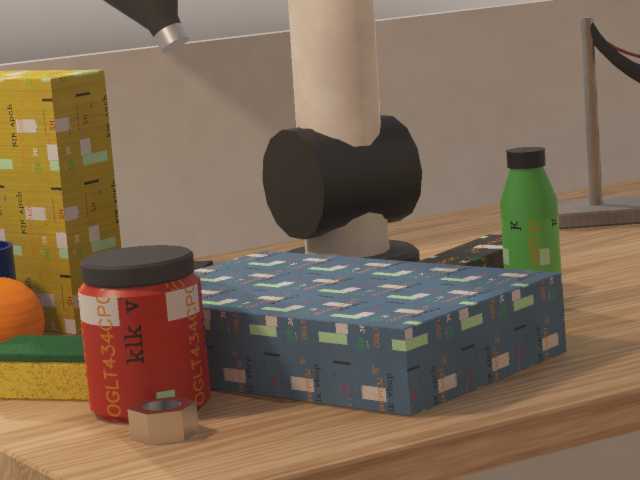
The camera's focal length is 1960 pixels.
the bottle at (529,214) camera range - 1.51 metres
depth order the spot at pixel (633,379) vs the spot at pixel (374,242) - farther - The spot at pixel (374,242)
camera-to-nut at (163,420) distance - 1.24 metres
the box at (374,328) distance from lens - 1.26 metres
